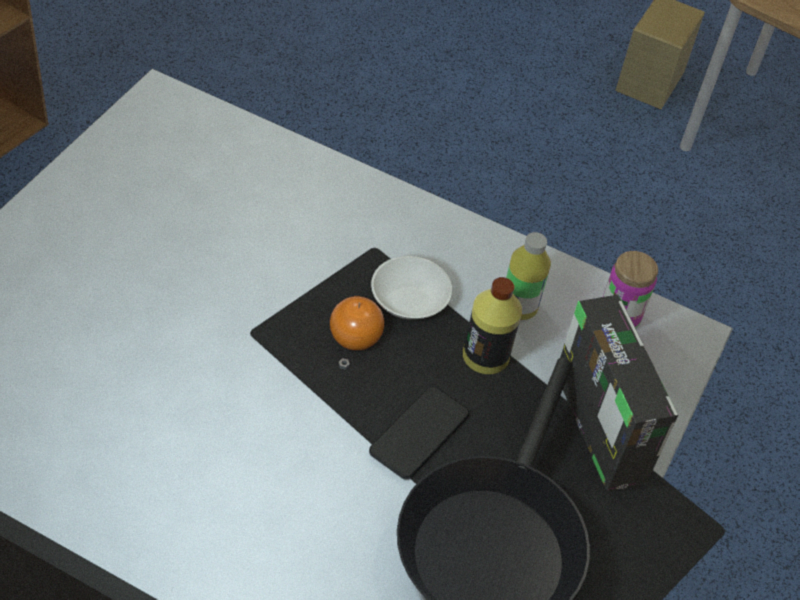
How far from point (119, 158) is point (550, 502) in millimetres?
868

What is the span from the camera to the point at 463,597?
1.55 meters

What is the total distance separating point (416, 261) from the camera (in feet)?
6.13

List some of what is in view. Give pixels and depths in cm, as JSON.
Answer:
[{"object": "bowl", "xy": [411, 287], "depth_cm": 186.6}, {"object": "jar", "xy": [633, 283], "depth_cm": 177.5}]

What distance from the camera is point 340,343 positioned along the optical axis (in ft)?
5.78

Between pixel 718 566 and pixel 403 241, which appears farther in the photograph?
pixel 718 566

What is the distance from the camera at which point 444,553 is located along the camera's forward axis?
1592 mm

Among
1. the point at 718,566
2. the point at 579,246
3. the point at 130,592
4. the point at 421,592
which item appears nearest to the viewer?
the point at 130,592

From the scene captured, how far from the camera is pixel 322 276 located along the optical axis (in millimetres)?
1870

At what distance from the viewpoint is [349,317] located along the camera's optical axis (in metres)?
1.74

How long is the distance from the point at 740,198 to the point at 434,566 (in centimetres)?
174.3

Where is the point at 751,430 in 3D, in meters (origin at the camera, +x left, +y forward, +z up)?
(-0.718, 2.598, -0.267)

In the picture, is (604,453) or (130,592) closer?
(130,592)

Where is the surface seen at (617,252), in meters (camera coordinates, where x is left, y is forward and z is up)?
(-0.493, 2.881, 0.108)

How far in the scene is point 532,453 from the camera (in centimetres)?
164.9

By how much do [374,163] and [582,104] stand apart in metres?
0.58

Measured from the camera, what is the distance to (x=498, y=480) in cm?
165.0

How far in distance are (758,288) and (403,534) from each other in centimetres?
154.5
